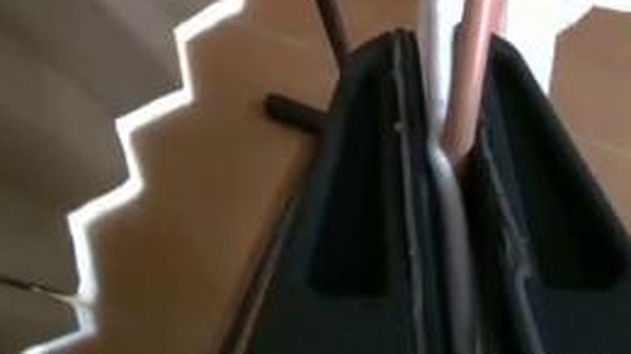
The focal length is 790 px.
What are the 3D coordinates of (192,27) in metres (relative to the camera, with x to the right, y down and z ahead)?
(-0.209, -0.258, 1.348)

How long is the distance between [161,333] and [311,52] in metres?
0.536

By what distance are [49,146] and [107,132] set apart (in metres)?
0.151

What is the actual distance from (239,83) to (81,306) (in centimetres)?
45.3

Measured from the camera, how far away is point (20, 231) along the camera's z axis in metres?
1.117

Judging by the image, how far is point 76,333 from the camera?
1337mm

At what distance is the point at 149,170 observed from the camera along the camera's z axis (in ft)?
4.563

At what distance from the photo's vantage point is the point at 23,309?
1200 mm

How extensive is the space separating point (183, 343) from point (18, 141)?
0.449m

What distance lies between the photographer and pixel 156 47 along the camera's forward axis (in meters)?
1.251

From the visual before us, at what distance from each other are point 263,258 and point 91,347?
1.016ft

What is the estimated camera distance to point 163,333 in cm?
131.2

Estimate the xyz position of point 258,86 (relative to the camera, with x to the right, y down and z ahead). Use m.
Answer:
(-0.100, -0.164, 1.403)

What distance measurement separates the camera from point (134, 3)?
1.128 meters

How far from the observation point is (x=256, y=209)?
4.391ft

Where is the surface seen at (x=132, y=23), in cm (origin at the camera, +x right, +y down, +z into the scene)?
(-26.4, -22.5, 114.5)

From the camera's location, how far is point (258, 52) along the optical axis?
142.3cm

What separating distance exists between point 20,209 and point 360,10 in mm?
671
